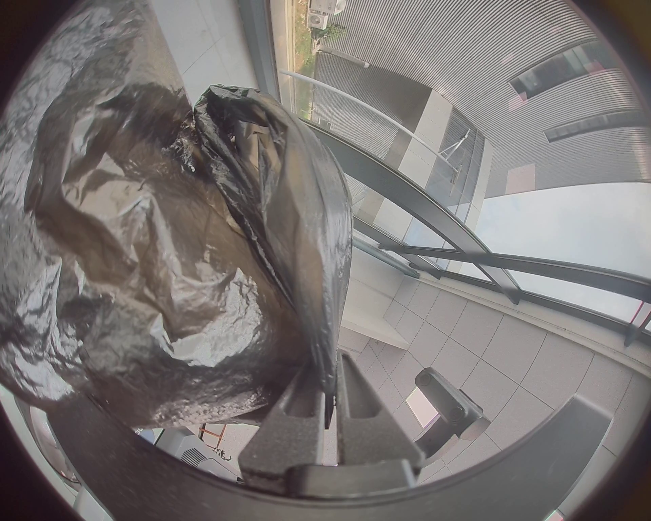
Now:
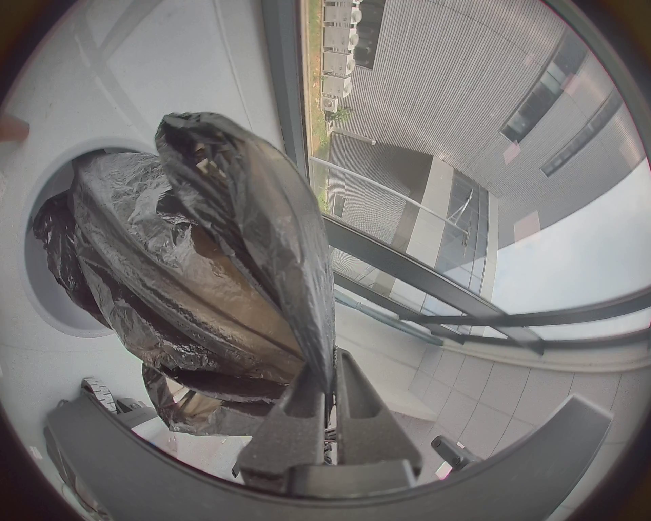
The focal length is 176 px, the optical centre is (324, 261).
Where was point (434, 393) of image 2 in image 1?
[407, 323]
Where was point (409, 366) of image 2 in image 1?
[385, 295]
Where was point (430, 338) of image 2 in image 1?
[407, 270]
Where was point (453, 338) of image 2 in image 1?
[430, 271]
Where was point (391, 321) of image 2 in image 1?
[370, 249]
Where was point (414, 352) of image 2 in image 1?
[391, 282]
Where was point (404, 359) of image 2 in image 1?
[380, 288]
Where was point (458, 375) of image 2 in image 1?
[431, 308]
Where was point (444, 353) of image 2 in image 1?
[419, 286]
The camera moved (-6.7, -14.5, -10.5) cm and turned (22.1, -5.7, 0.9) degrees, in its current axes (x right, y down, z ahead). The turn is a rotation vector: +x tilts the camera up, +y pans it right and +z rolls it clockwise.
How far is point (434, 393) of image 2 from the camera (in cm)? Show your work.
Same point in image 1: (407, 323)
Lens distortion: too large to triangulate
Estimated depth ≈ 234.3 cm
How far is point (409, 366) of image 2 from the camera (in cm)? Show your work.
Same point in image 1: (385, 295)
Lens distortion: too large to triangulate
Estimated depth ≈ 325.0 cm
